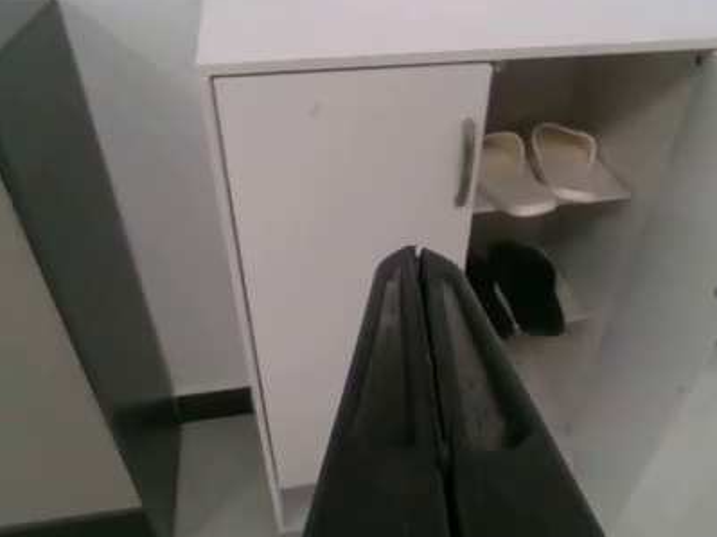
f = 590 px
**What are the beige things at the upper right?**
They are a pair of slippers.

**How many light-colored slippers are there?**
Two.

**From the camera's viewpoint, is the surface at (81,428) closer in than the surface at (45,101)? Write 1 for yes and 0 for no.**
0

**Which one is less deep in the scene, the surface at (200,261) or the spot located at (335,196)?**
spot located at (335,196)

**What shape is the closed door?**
Rectangular.

